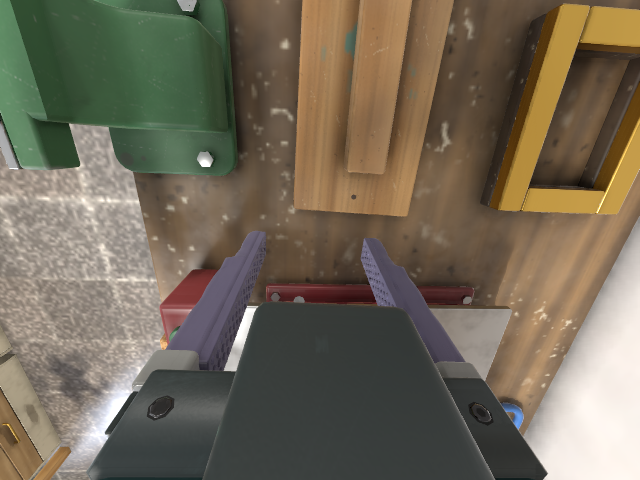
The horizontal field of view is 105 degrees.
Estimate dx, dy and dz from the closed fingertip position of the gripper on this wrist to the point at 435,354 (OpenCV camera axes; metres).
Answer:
(0.041, 0.033, -0.089)

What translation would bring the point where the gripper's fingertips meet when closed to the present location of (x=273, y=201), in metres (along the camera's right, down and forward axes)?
(-0.054, -0.052, 0.139)

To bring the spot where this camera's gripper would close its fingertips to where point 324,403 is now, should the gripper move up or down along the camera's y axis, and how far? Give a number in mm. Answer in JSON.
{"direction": "down", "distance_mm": 17}

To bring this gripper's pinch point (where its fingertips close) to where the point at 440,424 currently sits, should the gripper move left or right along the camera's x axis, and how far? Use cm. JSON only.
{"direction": "right", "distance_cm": 1.8}

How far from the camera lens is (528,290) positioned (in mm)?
373

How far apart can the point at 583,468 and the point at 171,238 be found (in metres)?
0.723

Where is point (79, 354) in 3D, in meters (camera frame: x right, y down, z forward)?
(-1.411, 0.672, 1.452)

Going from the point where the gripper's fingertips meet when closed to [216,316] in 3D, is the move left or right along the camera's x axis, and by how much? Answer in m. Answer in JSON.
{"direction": "left", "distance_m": 0.033}

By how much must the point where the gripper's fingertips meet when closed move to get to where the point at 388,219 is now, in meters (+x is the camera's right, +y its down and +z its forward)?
(0.093, -0.031, 0.154)

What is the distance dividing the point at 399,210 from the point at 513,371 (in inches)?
15.19

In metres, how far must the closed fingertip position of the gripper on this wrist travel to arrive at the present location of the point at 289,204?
0.154

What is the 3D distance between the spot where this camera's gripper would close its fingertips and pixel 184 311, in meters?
0.182

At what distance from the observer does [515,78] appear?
26.7 cm

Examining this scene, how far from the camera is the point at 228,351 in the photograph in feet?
0.297

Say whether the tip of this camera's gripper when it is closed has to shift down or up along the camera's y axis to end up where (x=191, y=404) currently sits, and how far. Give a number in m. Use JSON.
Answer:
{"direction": "down", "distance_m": 0.030}

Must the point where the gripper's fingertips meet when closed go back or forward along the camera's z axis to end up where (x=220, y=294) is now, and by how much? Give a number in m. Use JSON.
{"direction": "back", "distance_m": 0.069}

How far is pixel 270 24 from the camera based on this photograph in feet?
0.801

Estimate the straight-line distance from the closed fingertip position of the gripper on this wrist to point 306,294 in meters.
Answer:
0.191

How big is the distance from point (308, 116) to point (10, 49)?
0.203 metres

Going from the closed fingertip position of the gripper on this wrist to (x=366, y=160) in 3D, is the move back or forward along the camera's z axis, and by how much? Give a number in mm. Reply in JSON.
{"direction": "forward", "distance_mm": 78}
